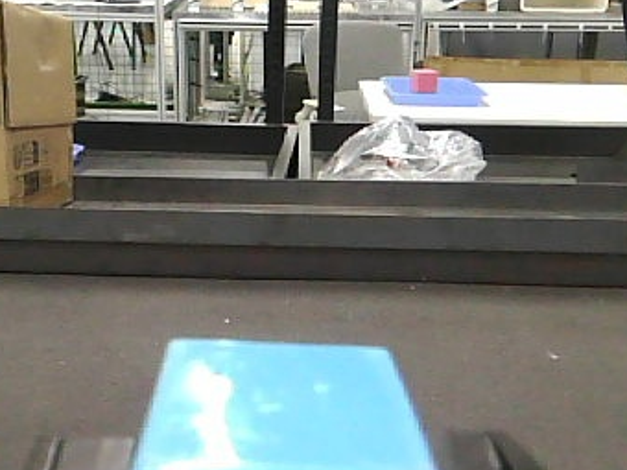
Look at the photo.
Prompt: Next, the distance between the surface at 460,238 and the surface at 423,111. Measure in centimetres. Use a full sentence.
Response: The vector from the surface at 460,238 to the surface at 423,111 has a length of 122.3 centimetres.

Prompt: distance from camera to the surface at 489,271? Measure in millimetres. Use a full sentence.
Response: Seen from the camera, the surface at 489,271 lies at a depth of 990 millimetres.

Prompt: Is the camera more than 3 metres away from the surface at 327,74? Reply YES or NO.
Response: NO

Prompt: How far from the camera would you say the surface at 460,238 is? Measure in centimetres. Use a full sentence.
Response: Measured from the camera, the surface at 460,238 is 97.1 centimetres away.

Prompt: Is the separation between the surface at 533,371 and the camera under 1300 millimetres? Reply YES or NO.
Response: YES

